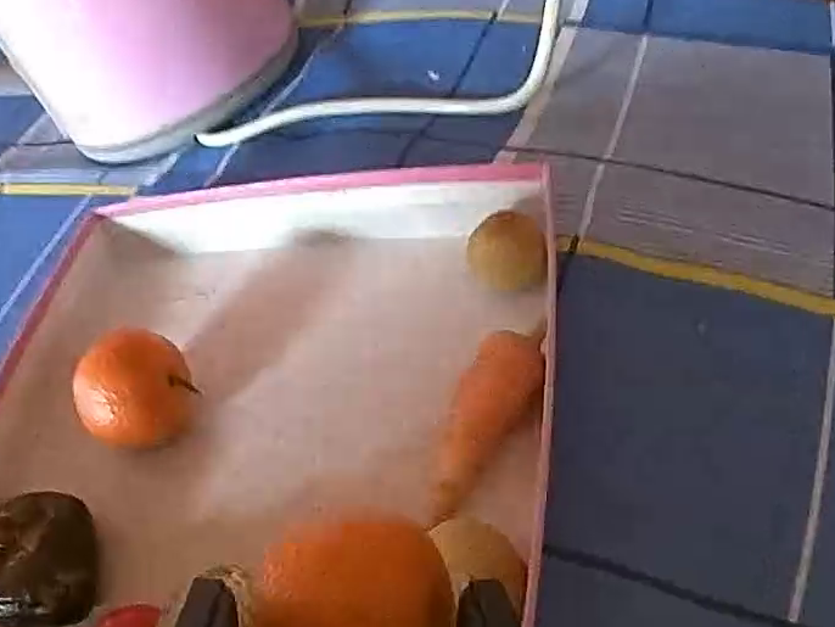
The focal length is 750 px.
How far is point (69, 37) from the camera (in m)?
0.312
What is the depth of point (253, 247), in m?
0.287
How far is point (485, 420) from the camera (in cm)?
19.9
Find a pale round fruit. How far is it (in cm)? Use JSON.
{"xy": [505, 251], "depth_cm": 22.6}
